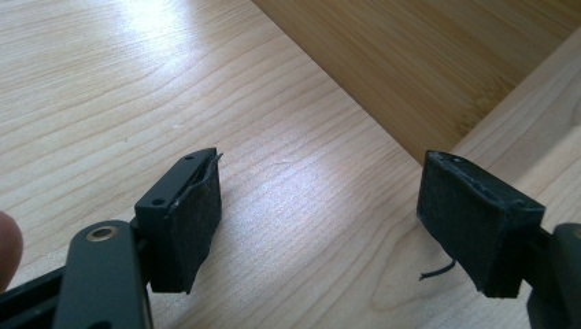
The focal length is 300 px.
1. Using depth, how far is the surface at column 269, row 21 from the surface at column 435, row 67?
9.6 centimeters
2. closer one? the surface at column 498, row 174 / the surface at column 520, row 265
the surface at column 520, row 265
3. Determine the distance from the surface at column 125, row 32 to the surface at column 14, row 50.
4.7 centimeters
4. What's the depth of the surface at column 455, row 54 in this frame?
8.3 centimeters
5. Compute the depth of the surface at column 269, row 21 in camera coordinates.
15.4 centimeters
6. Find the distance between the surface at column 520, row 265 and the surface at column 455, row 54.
5.6 centimeters
